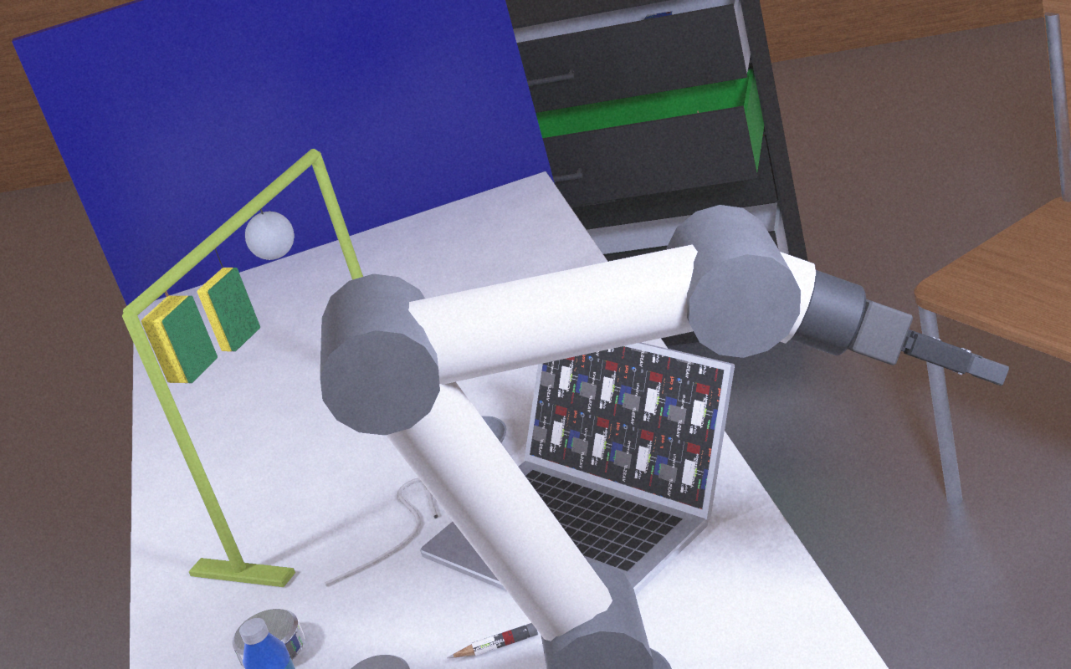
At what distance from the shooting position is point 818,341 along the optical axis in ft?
4.905

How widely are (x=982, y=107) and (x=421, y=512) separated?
2.790m

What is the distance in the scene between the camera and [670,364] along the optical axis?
1.959m

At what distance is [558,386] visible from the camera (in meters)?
2.091

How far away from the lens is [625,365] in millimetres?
2011

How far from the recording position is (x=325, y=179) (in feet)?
7.283

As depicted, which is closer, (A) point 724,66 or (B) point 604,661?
(B) point 604,661

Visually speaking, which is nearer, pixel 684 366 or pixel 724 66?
pixel 684 366

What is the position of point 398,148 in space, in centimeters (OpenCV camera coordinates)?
(-26.1, -35.5, 293.4)

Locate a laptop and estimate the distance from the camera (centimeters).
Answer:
(619, 457), 201.4 centimeters

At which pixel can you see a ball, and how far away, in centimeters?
(269, 235), 209.2 centimeters

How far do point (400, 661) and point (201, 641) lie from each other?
33.1 centimetres

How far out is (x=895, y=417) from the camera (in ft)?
10.381

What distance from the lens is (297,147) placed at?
9.477 feet

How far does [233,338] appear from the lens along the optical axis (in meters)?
2.025

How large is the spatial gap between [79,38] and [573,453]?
127.0 centimetres

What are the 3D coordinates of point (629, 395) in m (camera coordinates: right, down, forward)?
(0.123, 0.080, 2.005)

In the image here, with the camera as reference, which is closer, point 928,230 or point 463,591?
point 463,591

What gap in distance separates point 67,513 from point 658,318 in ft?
8.426
